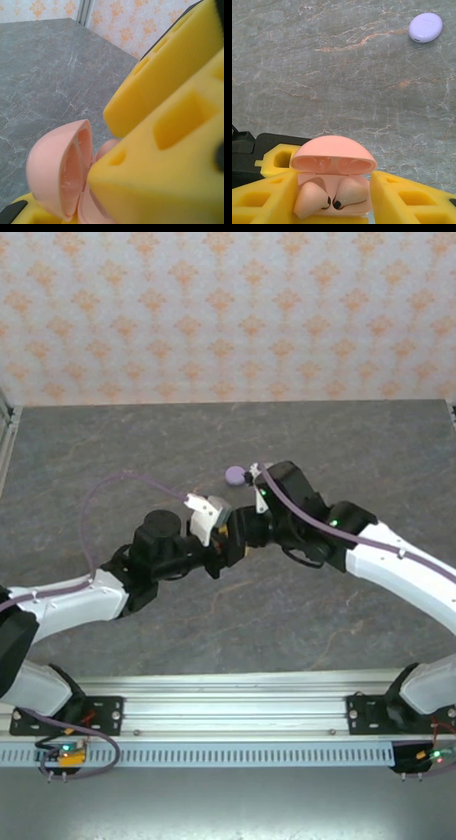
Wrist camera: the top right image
For the next grasp on the lilac case at (x=425, y=27), shift left or shift right? Pretty sure it's right.
My hand camera: how far up or down to the lilac case at (x=425, y=27) from my aim? Estimate: 2.6 inches up.
How far is the pink charging case at (x=333, y=161) from where the fingertips are? About 0.4 inches.
What distance along the pointing axis separates the jaws from the lilac case at (x=425, y=27)? 9.7 inches along the approach axis.
